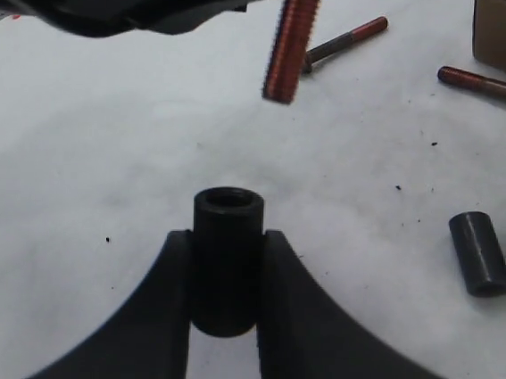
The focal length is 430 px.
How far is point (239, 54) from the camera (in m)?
0.369
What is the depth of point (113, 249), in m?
0.282
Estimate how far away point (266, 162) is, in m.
0.285
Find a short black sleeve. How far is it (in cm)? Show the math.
Position in the image: (228, 219)
Edges: (224, 336), (228, 187)
Apparent size = √((228 - 224)² + (336 - 187)²) = 149 px
Real size ≈ 3.7 cm
Depth = focal length × real size / apparent size = 430 × 3.7 / 149 = 10.7 cm
